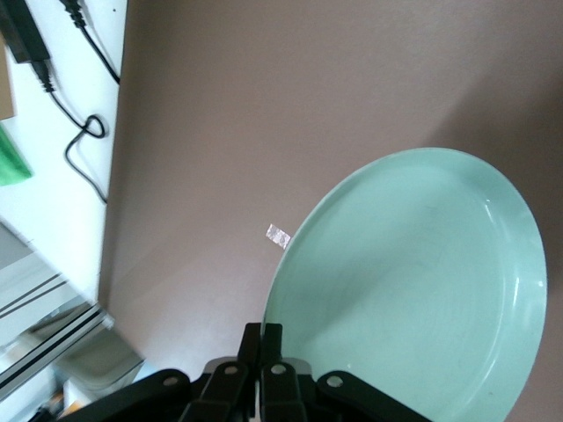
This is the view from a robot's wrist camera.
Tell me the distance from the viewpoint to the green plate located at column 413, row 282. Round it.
I'd say 0.19m.
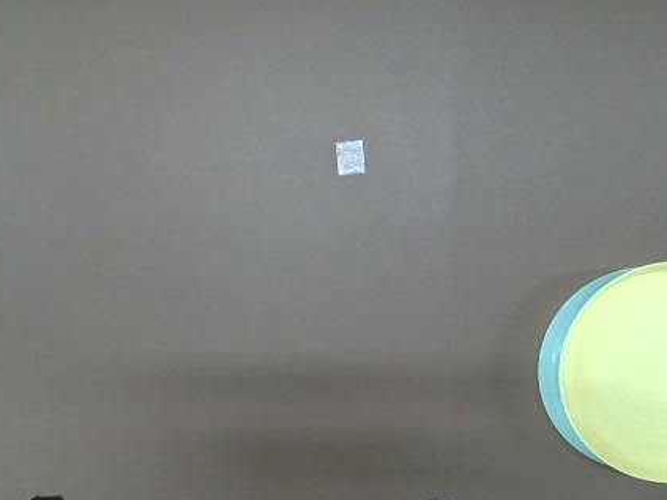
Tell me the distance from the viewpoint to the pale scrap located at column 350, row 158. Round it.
I'd say 0.55m.
